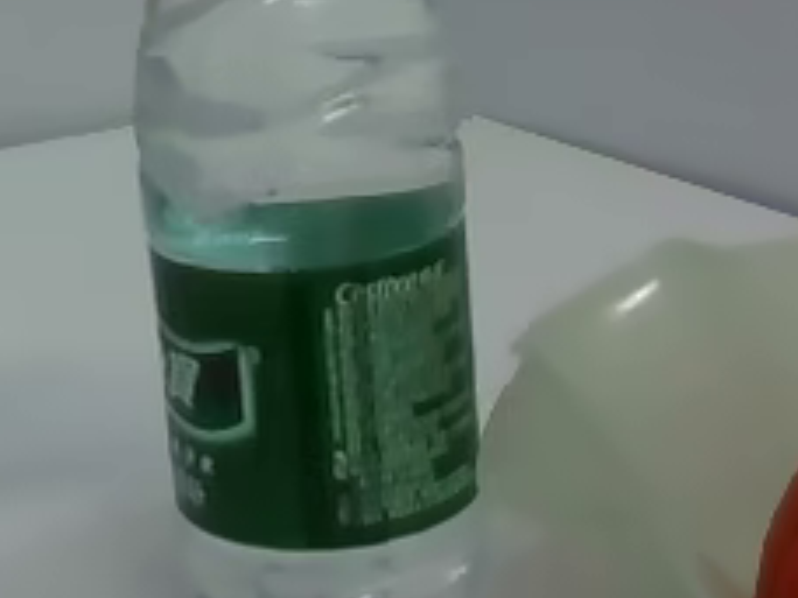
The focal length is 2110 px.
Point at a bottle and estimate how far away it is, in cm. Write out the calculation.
Position in the image: (295, 120)
Opposite edges: (158, 301), (464, 269)
Span in pixels = √((464 − 158)² + (301 − 269)²) = 308 px
True span ≈ 5.5 cm
Depth = focal length × true span / span in pixels = 2110 × 5.5 / 308 = 37.7 cm
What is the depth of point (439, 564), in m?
0.388
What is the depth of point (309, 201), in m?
0.368
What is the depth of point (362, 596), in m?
0.383
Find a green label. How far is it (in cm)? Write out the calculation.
Position in the image: (316, 382)
Opposite edges: (170, 409), (470, 382)
Span in pixels = √((470 − 170)² + (409 − 382)²) = 301 px
True span ≈ 5.5 cm
Depth = focal length × true span / span in pixels = 2110 × 5.5 / 301 = 38.6 cm
